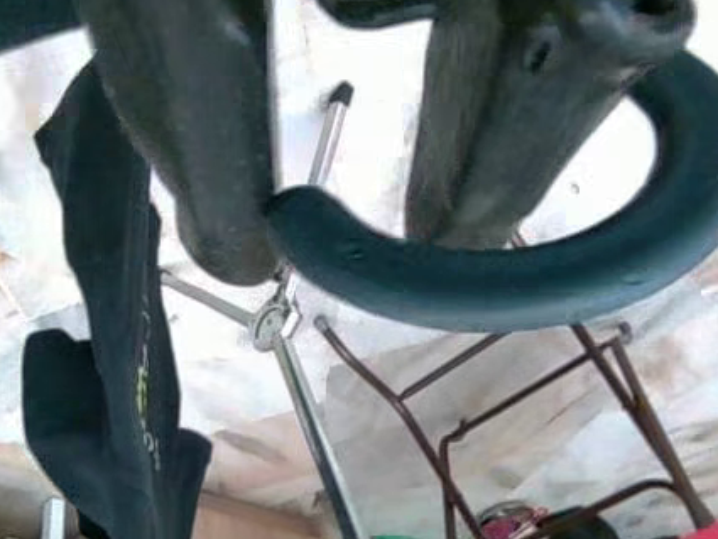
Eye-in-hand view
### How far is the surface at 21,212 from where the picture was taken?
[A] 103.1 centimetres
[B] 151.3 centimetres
A

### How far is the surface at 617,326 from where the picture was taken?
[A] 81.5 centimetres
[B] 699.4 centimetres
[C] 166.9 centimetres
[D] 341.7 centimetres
C

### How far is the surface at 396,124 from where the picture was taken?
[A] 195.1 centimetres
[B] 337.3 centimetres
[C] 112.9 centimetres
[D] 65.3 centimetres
C

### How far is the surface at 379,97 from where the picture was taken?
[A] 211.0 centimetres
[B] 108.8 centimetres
B

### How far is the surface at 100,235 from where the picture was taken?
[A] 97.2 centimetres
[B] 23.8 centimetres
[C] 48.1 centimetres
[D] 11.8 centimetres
C

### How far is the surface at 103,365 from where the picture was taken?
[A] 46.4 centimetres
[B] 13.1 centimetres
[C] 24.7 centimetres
A

